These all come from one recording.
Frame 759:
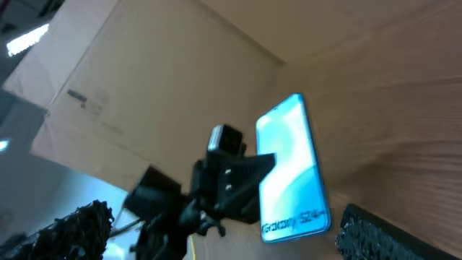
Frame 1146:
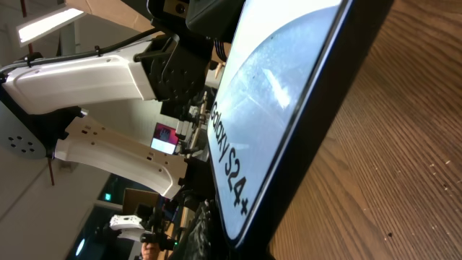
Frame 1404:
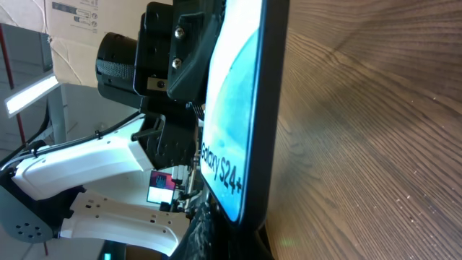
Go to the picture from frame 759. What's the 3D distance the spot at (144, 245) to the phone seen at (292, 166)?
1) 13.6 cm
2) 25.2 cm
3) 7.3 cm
2
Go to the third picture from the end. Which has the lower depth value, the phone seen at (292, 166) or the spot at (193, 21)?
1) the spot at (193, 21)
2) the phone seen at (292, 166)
2
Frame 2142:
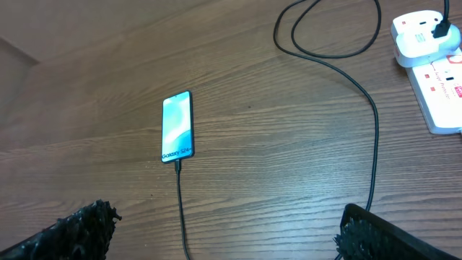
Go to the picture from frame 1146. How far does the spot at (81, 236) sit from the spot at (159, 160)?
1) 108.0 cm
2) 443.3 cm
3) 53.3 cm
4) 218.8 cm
2
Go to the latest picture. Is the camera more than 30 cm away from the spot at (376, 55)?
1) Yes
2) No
1
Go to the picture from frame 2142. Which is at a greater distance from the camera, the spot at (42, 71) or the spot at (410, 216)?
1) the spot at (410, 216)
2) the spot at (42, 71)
2
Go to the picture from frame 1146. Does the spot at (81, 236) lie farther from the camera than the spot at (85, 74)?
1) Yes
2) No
1
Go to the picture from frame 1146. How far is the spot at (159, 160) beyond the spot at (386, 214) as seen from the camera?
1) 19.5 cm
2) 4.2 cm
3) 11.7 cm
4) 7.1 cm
1
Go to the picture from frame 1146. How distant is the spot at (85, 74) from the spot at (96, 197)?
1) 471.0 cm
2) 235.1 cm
1
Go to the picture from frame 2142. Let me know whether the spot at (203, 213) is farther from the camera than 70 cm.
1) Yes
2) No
2
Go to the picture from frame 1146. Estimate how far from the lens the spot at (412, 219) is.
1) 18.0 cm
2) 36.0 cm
1
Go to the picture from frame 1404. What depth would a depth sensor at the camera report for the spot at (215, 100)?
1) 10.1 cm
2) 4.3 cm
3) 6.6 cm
1
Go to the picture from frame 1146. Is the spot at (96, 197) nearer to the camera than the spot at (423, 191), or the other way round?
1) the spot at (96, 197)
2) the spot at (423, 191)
2
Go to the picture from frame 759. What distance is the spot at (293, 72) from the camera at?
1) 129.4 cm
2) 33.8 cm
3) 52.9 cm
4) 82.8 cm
4
